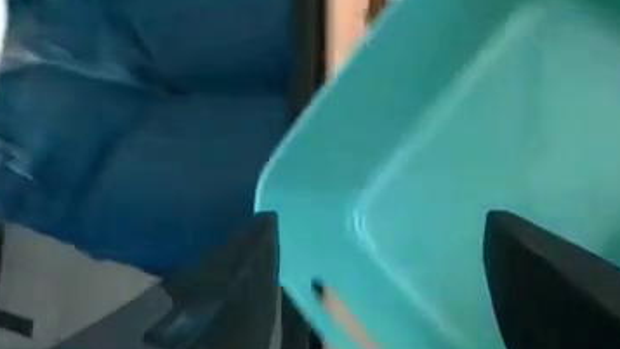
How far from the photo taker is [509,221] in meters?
0.10

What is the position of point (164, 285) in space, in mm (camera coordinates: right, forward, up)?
(-19, 76, -14)

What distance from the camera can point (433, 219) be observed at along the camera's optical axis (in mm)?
305

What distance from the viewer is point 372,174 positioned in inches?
12.68

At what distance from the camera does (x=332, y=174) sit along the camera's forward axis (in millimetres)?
305

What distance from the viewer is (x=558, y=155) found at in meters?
0.27

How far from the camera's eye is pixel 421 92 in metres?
0.30

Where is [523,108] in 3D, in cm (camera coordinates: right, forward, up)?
(11.1, 28.5, 3.4)

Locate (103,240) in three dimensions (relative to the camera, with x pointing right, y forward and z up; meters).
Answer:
(-0.232, 0.653, -0.073)

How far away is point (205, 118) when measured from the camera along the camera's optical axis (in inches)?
24.21

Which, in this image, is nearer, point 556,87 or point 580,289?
point 580,289

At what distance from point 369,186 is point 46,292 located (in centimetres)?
129.3

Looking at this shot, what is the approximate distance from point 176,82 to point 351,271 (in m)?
0.42

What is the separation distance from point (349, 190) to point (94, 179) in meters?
0.40

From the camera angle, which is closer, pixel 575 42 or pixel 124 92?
pixel 575 42

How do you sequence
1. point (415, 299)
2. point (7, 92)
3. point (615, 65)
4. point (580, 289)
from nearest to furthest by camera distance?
point (580, 289)
point (615, 65)
point (415, 299)
point (7, 92)

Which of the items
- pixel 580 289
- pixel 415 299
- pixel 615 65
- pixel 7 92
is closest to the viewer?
pixel 580 289

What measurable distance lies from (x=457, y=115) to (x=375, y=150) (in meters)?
0.05

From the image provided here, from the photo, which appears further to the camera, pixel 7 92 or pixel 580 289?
pixel 7 92

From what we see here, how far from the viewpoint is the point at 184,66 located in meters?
0.63

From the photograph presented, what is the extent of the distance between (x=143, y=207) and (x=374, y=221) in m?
0.37

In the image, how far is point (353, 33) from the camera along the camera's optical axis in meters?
0.35
